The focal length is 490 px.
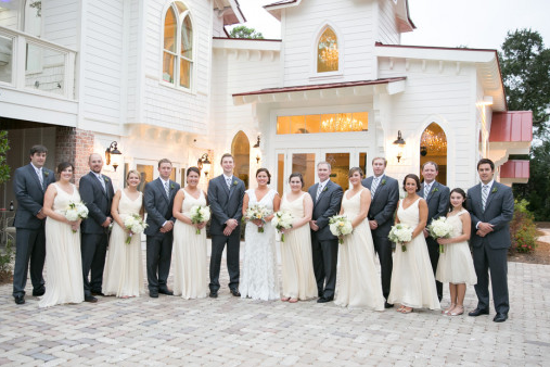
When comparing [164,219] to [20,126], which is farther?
[20,126]

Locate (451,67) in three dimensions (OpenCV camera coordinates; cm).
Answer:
(471, -308, 1317)

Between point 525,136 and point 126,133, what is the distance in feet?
45.5

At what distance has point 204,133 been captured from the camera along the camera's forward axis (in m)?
15.5

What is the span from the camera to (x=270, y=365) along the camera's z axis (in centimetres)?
450

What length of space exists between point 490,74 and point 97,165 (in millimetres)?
10996

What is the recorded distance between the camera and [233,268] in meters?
7.75

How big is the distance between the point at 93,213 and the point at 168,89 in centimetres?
781

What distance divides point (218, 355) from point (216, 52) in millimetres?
13395

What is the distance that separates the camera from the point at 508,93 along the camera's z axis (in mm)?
39729

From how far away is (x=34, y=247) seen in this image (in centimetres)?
704

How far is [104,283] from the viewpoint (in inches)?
288

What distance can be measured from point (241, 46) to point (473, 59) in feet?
23.4

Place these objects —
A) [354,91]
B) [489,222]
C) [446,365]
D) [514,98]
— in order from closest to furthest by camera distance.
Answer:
[446,365] < [489,222] < [354,91] < [514,98]

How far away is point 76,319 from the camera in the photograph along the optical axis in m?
5.91

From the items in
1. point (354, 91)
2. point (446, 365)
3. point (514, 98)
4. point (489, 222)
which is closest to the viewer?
point (446, 365)

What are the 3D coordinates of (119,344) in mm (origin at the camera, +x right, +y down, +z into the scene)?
(-1593, 1653, 4988)

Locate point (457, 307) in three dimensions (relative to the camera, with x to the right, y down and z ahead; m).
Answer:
(2.50, 1.71, 6.81)

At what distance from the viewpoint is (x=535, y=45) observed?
135 feet

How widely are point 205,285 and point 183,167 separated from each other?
28.8ft

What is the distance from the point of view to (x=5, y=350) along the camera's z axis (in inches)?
185

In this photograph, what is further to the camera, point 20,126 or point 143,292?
point 20,126

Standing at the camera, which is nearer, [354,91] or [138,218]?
[138,218]
